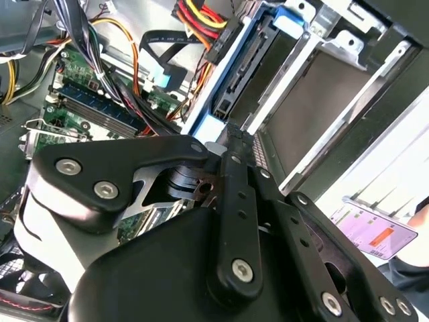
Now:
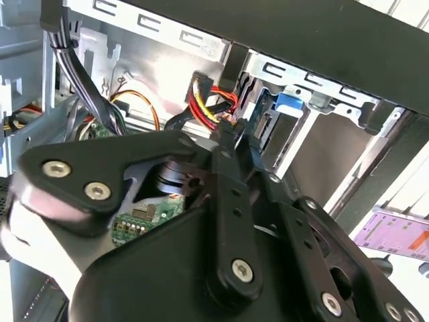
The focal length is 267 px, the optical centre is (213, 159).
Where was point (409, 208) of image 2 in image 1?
[377, 204]
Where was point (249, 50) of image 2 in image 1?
out of view
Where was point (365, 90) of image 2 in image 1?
[376, 7]
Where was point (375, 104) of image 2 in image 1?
[381, 34]
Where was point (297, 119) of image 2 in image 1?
[295, 44]
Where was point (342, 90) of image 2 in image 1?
[351, 7]
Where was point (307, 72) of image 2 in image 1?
out of view
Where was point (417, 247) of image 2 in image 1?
[377, 244]
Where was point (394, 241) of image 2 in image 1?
[357, 235]
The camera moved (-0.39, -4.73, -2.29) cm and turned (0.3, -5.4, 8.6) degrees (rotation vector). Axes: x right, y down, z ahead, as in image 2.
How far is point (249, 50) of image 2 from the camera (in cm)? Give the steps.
Same point in image 1: out of view, so can't triangulate
Estimated depth ≈ 14.2 cm
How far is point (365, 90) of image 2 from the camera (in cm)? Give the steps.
Same point in image 1: (376, 7)
Lens distortion: small
With the camera's turn undone = (376, 7) rotated by (-0.3, 5.4, -8.6) degrees = (385, -26)
Shift in y = -26 - 90 = -116 px
Pixels from centre = -26 - 159 = -185 px
Depth = (focal length × move down - pixels from centre × move ahead) / shift = (267 × (-4.73) - (-185) × (-2.29)) / (-116) = (-1262.91 - 423.65) / (-116) = -1686.56 / (-116) = 14.5 cm
